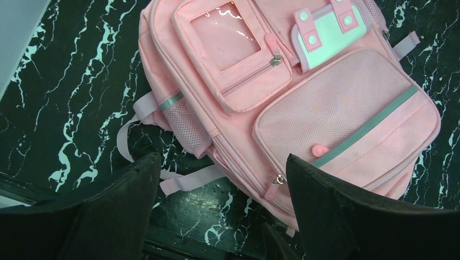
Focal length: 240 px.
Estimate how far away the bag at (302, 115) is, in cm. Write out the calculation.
True size ≈ 38.7 cm
Endpoints: (135, 115), (439, 115)
Apparent size = 439 - 135 = 304 px
Distance = focal length × true size / apparent size = 240 × 38.7 / 304 = 30.6 cm
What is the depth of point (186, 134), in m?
0.321
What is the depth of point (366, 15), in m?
0.333
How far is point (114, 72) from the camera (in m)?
0.368
